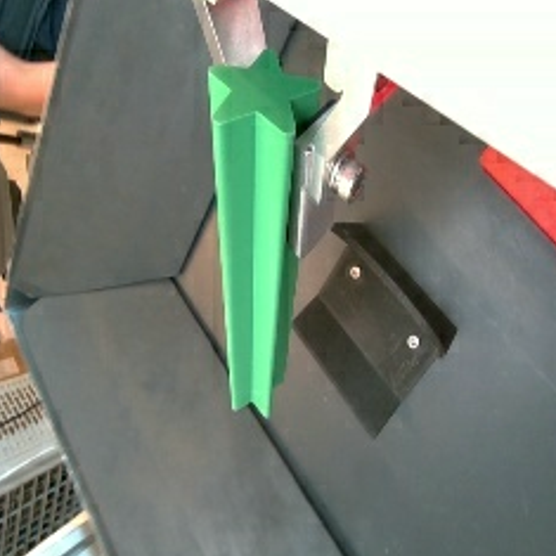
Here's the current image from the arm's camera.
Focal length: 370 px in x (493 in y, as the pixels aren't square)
Which is farther out, pixel (53, 438) or pixel (192, 441)? Pixel (53, 438)
Distance of pixel (53, 438) relative to pixel (190, 467)? ~1027 millimeters
Which is farther away in this picture, pixel (405, 474) or pixel (48, 500)? Pixel (48, 500)
Give the depth of pixel (178, 554) relative to the camera. ~413 millimeters
Depth to pixel (190, 467), please. ~446 millimeters
